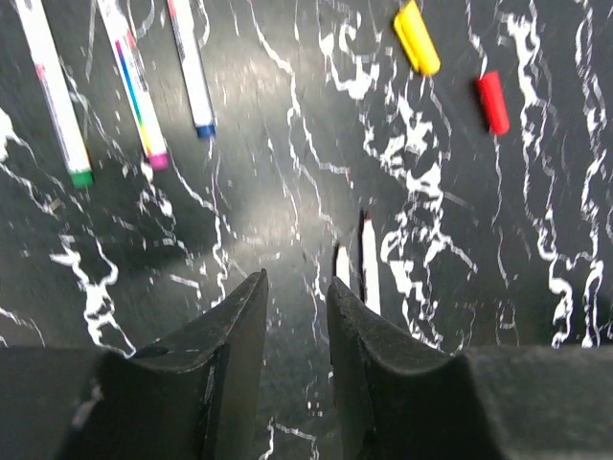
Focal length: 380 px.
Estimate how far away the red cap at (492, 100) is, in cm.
25.3
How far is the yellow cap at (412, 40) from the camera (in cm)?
21.7
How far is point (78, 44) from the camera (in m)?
0.178
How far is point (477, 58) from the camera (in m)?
0.249
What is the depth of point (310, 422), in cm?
27.5
